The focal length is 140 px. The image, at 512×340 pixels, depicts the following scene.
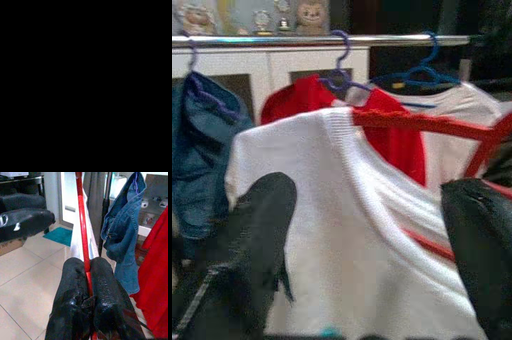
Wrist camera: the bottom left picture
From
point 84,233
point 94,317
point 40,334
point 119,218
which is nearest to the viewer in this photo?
point 94,317

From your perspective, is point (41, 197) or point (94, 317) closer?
point (94, 317)

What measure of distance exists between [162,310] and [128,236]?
38.4 centimetres

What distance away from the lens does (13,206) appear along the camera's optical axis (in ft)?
0.53

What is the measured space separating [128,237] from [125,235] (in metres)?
0.01

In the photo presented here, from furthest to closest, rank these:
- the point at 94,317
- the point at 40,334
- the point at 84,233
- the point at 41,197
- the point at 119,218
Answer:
1. the point at 40,334
2. the point at 119,218
3. the point at 41,197
4. the point at 84,233
5. the point at 94,317

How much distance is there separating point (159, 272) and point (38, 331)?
2.503 ft

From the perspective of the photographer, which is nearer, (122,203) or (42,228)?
(42,228)

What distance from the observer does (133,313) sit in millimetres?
61

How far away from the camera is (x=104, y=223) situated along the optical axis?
613mm

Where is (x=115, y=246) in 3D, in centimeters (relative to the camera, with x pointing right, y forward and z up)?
(13.0, 59.1, 4.0)

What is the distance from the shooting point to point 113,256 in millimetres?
632

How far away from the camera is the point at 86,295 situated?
0.07 metres

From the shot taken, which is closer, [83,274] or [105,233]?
[83,274]

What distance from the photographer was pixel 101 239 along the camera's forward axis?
0.71 m

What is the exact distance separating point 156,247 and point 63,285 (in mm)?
636

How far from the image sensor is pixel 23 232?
0.429 feet

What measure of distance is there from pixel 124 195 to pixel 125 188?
2.9 cm

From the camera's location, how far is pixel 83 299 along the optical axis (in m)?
0.06

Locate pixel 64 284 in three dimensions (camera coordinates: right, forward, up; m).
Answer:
(-0.009, 0.068, -0.014)

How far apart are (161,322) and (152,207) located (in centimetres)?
71.6

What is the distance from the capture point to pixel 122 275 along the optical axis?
0.62 m

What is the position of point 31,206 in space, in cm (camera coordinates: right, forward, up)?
(-6.4, 17.3, 6.1)
